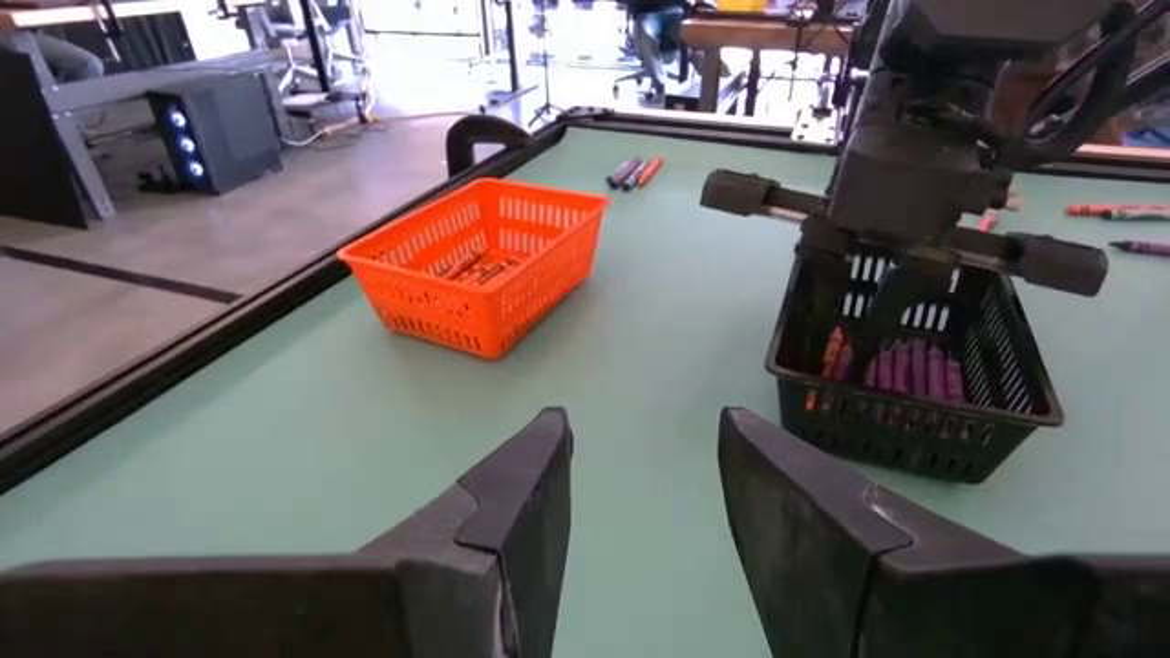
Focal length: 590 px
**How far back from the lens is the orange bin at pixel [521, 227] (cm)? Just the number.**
46.7

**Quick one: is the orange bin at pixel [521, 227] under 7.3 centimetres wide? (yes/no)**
no

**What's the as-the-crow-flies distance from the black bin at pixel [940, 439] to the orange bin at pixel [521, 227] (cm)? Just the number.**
31.9

